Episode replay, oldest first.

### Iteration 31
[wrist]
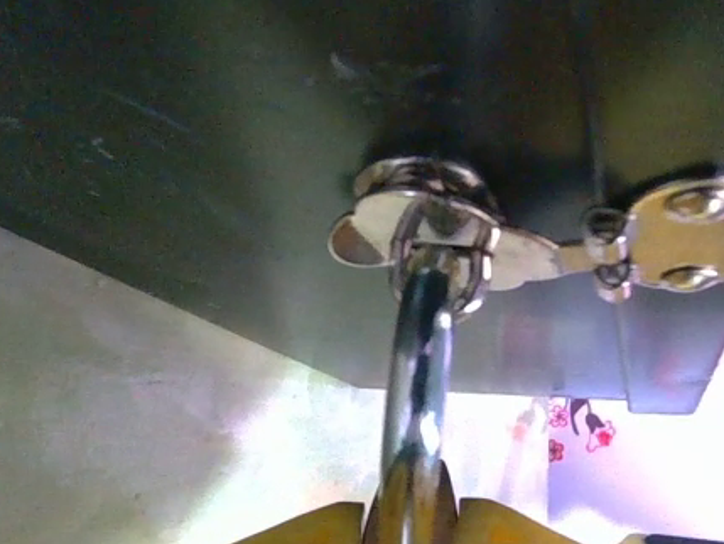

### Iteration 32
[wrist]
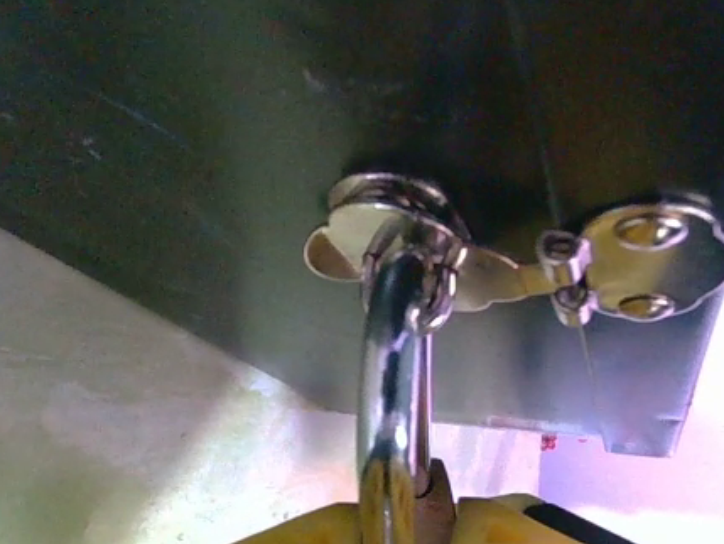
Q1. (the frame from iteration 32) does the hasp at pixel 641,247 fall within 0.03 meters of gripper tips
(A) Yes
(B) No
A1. B

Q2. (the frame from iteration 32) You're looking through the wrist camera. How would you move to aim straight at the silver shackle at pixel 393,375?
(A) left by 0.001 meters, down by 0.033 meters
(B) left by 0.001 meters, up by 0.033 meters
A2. B

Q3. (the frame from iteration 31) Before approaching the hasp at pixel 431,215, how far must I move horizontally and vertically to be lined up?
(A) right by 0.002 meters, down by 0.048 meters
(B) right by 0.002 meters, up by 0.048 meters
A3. B

